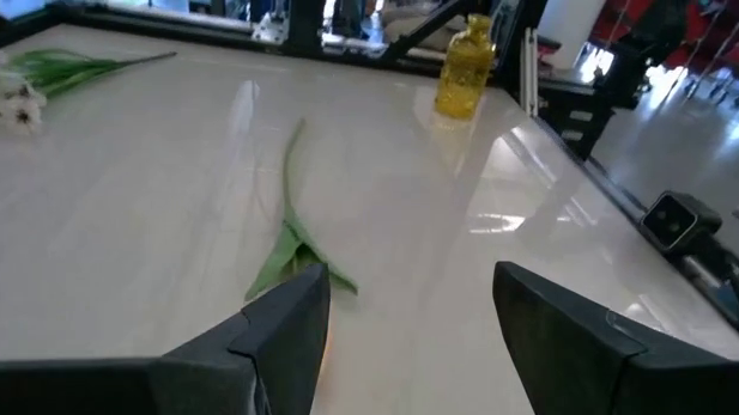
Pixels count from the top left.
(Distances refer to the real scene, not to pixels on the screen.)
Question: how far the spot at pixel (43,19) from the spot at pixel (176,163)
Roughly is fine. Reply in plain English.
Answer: That's roughly 41 cm.

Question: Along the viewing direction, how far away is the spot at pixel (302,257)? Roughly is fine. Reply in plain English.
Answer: Around 28 cm.

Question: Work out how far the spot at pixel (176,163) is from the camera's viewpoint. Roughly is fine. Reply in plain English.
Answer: Depth: 36 cm.

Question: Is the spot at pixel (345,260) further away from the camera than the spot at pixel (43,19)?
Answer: No.

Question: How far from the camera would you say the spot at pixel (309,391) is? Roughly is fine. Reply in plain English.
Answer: That's 9 cm.

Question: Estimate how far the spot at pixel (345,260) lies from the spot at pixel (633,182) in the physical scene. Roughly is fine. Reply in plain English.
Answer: About 278 cm apart.

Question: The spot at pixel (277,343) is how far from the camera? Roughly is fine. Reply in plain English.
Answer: Approximately 7 cm.

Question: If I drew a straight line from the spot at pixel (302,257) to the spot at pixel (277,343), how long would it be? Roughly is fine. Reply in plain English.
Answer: About 22 cm apart.

